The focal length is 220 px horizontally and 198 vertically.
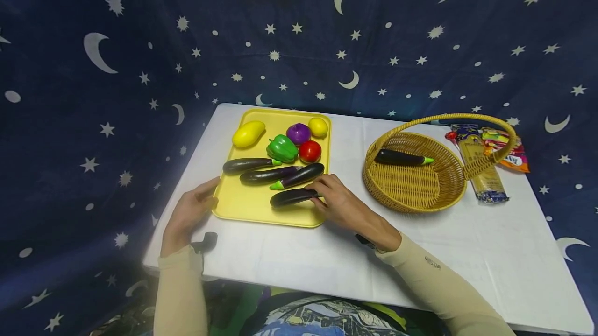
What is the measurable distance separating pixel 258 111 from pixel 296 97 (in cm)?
14.8

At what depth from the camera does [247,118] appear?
74.2 cm

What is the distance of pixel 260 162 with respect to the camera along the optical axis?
2.053 ft

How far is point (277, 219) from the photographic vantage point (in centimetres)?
56.4

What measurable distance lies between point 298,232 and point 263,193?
0.145 m

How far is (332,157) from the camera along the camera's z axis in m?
0.673

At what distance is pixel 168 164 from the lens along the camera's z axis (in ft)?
1.839

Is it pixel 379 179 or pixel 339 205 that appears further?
pixel 379 179

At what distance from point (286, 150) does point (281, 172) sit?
7.1 cm

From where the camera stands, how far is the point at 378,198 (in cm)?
58.4

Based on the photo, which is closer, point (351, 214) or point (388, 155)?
point (351, 214)

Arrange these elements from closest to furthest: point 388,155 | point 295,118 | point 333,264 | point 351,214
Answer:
point 351,214
point 333,264
point 388,155
point 295,118

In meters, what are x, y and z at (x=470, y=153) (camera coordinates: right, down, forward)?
(0.523, -0.049, 0.660)

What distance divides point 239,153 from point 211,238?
0.289m

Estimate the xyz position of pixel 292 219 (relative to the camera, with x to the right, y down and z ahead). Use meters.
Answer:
(-0.012, 0.147, 0.563)

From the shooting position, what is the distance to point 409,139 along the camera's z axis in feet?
2.133

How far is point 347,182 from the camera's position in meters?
0.623

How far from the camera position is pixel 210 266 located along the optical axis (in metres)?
0.507

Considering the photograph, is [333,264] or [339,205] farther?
[333,264]

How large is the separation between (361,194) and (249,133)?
0.386 metres

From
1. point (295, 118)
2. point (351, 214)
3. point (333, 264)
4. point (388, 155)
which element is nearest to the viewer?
point (351, 214)

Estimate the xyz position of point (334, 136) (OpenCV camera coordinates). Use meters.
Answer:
(0.124, -0.117, 0.716)

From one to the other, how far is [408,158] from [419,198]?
12.8 centimetres
